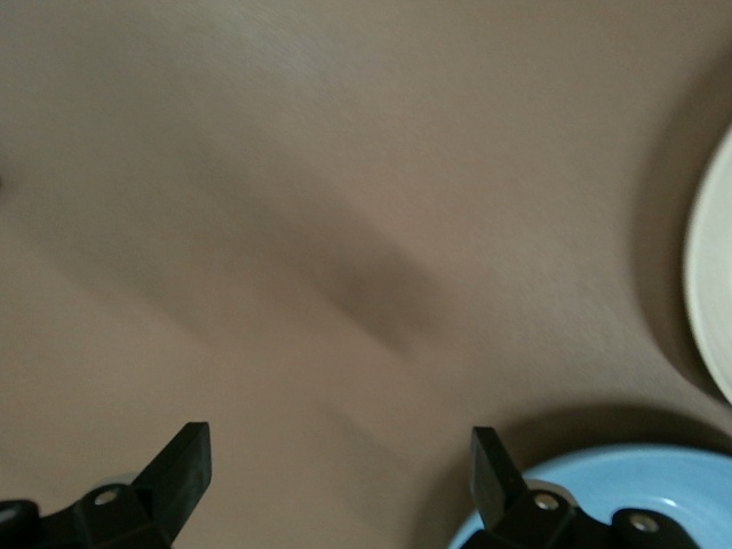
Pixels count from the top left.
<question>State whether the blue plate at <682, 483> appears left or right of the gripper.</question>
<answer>Right.</answer>
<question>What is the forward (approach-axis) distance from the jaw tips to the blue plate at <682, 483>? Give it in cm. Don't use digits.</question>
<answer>Four centimetres.</answer>
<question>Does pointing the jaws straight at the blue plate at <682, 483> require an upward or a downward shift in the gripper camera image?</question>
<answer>Down.</answer>
